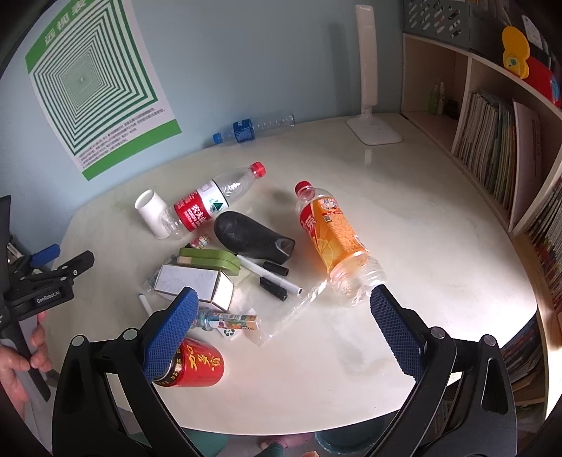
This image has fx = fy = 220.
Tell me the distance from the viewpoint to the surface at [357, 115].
58.5cm

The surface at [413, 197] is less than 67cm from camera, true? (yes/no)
yes

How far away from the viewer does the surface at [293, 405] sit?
19.8cm

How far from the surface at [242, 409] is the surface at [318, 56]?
74.5cm

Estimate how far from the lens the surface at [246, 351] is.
25.2cm

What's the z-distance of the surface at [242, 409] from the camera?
20.2cm

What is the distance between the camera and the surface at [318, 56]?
43.4cm

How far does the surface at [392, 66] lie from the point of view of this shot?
44.4cm

